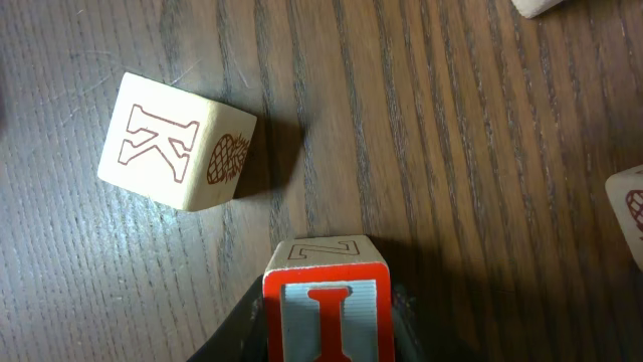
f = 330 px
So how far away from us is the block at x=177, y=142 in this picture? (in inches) It's roughly 3.2 in from the lens.
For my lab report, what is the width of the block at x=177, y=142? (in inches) Maybe 1.5 in.
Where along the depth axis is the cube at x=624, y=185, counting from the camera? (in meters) The cube at x=624, y=185 sits about 0.088 m away.
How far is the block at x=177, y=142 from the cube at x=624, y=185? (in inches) Straight line: 4.7 in.
